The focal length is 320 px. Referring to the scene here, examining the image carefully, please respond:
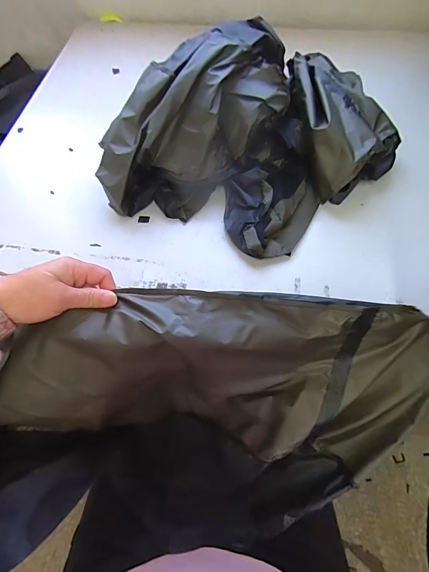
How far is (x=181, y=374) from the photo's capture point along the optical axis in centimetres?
37.5

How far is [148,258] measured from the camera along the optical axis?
0.53 meters

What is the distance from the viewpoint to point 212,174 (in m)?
0.54

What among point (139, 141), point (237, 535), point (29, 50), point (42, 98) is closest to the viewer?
point (237, 535)

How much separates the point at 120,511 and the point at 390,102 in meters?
0.91

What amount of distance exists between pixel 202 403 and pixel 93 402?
5.40 inches

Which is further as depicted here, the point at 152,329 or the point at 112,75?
the point at 112,75

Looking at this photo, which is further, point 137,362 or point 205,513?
point 205,513

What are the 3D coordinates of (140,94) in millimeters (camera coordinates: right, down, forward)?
(-119, -308, 515)

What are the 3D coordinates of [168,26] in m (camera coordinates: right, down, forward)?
(-0.121, -0.687, 0.847)

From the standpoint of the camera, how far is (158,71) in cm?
50.8

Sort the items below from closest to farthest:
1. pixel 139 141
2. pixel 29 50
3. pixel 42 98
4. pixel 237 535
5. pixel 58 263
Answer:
pixel 58 263 → pixel 237 535 → pixel 139 141 → pixel 42 98 → pixel 29 50

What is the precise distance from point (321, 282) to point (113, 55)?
0.75 metres

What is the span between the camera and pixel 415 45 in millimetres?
755

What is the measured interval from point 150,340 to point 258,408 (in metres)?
0.17

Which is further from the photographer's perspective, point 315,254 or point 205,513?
point 315,254

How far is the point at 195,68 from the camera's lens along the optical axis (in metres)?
0.49

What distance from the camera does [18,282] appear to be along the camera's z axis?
30.4 cm

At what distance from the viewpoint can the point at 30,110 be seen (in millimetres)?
707

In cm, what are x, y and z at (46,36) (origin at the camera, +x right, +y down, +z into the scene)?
(-49.3, -73.0, 93.7)

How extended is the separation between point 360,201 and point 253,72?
28.3cm

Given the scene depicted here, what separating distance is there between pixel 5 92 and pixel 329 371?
110.5 centimetres

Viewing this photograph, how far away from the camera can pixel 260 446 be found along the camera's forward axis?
396mm
